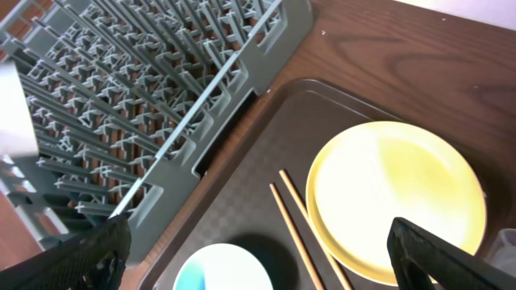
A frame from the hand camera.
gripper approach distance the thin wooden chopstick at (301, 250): 0.164 m
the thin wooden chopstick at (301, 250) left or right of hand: Right
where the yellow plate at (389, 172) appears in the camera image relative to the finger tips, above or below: Above
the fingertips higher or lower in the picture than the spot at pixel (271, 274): Higher
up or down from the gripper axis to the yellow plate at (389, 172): Down
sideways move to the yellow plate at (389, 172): Right by 0.166 m
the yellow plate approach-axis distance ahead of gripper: 0.210 m
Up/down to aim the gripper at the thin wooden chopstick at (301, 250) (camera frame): Down
